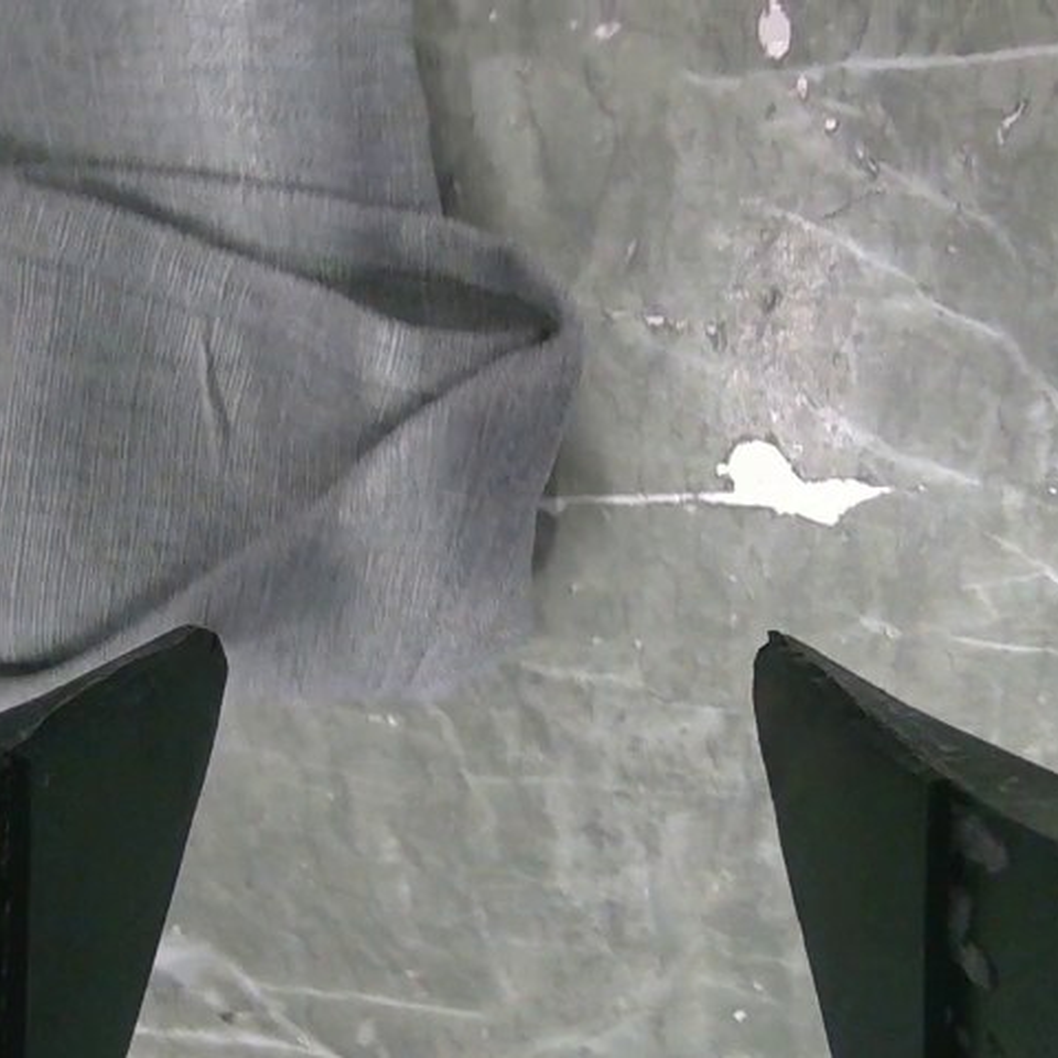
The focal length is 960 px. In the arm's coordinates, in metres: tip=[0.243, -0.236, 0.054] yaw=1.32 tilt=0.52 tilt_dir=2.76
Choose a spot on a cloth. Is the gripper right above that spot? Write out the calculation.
Cloth: at (73, 369)
Spot straight below the gripper: (478, 572)
Gap right in the image: about -0.067 m
Gap up in the image: about 0.039 m
Image right, in the arm's axes = (cos(yaw), sin(yaw)) = (cos(1.32), sin(1.32)) = (0.248, 0.969)
Image up, in the arm's axes = (-sin(yaw), cos(yaw)) = (-0.969, 0.248)
Move = gap right * image right + gap up * image up = -0.067 * (0.248, 0.969) + 0.039 * (-0.969, 0.248) = (-0.054, -0.055) m
New position = tip + move = (0.243, -0.236) + (-0.054, -0.055) = (0.189, -0.291) m
Distance to move = sqrt((-0.054)^2 + (-0.055)^2) = 0.077 m
Lined up (within 0.02 m)? 0.077 >= 0.02, so no
